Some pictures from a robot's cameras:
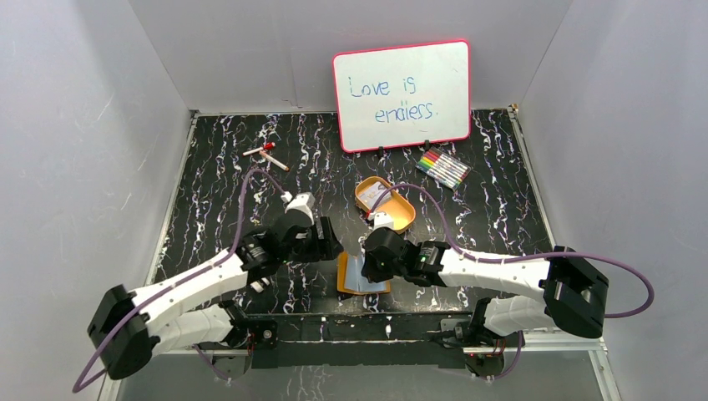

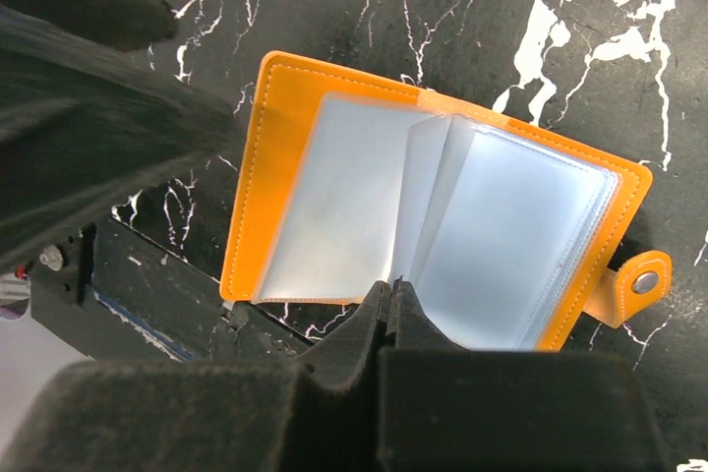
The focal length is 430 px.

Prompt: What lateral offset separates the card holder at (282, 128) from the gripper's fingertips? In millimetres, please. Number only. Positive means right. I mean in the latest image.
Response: -37

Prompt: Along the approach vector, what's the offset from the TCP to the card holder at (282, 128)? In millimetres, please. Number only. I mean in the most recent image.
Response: 41

